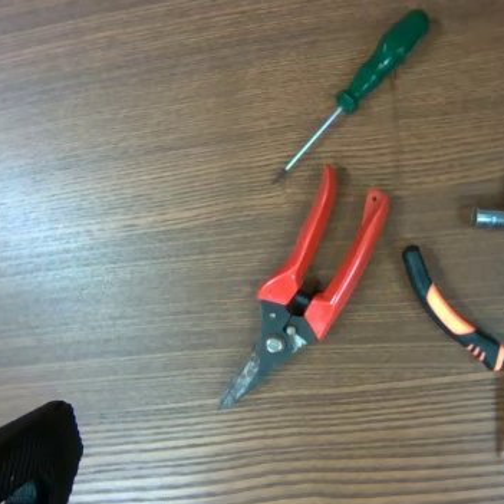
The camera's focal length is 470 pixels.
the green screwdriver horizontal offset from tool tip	right by 6 cm
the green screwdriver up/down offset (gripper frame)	up by 8 cm
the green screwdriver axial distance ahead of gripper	24 cm
